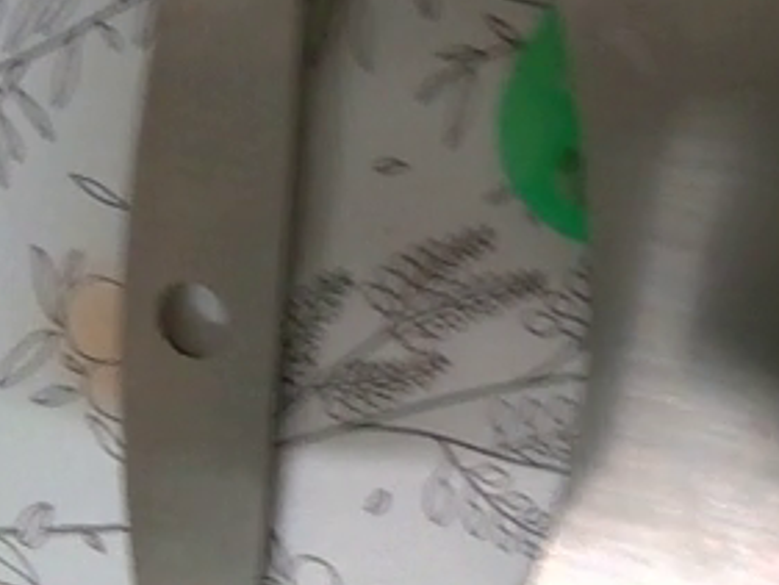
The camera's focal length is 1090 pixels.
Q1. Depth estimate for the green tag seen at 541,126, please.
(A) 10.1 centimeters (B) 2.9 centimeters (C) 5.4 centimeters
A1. A

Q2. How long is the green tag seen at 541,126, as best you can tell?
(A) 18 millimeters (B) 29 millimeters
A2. A

